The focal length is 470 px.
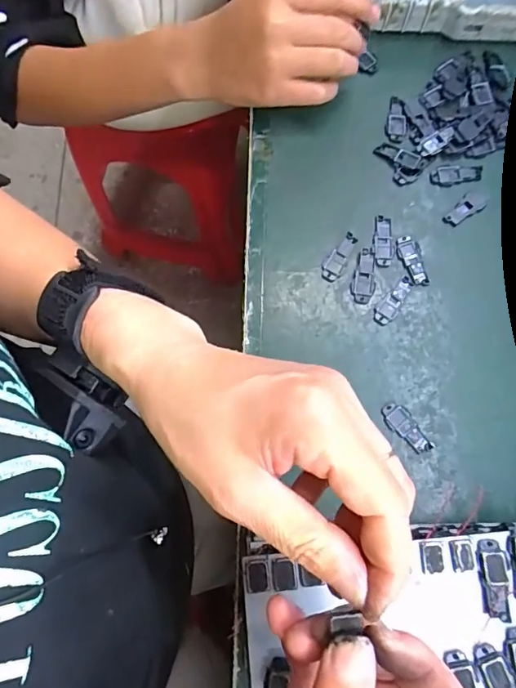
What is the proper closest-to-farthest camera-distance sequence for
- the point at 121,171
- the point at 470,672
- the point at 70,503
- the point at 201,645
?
1. the point at 70,503
2. the point at 470,672
3. the point at 201,645
4. the point at 121,171

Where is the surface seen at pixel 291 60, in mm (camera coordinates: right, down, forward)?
(23, -200, 336)

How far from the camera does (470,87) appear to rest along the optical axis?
0.382m

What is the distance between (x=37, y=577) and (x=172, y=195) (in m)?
1.073

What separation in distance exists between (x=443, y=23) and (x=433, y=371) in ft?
0.947

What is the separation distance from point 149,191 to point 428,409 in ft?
3.275

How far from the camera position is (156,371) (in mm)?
197

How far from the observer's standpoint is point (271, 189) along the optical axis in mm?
369

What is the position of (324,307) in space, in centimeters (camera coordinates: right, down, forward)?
(4.9, -2.6, 34.6)

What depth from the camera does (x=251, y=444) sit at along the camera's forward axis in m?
0.174

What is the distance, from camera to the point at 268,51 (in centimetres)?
32.9

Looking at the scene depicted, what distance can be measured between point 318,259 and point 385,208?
0.221ft

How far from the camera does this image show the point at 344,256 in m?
0.352

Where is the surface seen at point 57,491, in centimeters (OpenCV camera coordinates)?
(-8.3, 6.1, 19.8)

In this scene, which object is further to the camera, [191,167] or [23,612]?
[191,167]

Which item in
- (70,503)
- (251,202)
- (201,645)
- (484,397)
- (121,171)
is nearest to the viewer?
(70,503)

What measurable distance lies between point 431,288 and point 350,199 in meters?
0.091

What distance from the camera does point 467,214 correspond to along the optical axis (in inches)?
14.22

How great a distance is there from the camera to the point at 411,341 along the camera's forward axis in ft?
1.119

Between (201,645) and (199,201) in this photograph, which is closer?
(201,645)

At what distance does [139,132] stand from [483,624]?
706mm

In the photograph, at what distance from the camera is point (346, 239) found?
35.5 cm

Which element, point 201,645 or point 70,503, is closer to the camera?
point 70,503
